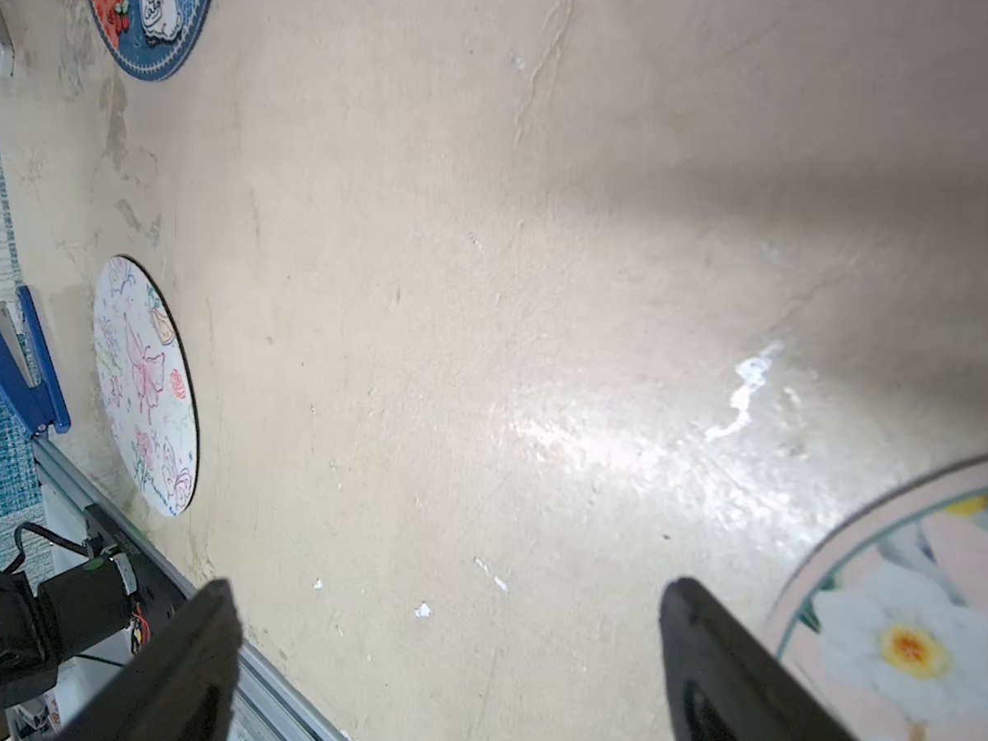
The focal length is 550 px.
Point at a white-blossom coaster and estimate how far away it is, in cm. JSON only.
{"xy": [146, 389], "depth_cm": 40.6}
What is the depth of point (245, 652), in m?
0.37
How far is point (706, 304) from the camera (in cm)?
14.2
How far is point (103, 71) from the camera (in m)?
0.37
